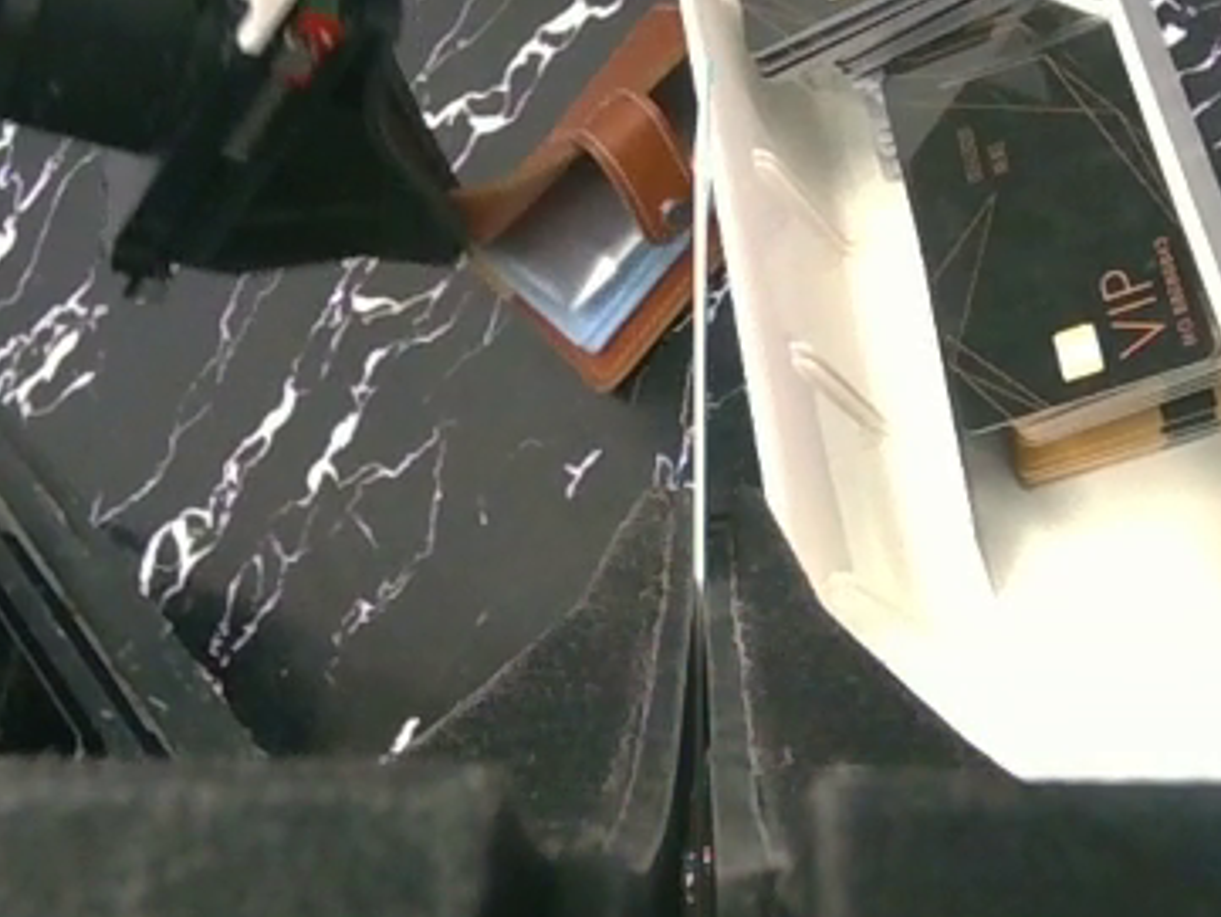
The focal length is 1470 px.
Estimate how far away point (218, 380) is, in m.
0.530
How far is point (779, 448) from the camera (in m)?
0.306
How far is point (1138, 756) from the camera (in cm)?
32.4
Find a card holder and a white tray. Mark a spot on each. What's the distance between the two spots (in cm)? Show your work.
Card holder: at (583, 225), depth ≈ 41.8 cm
White tray: at (1121, 614), depth ≈ 33.7 cm
Difference across the image ≈ 16.2 cm
Depth difference = 41.8 - 33.7 = 8.1 cm
Distance = √(difference across the image² + depth difference²) = √(16.2² + 8.1²) = 18.1 cm
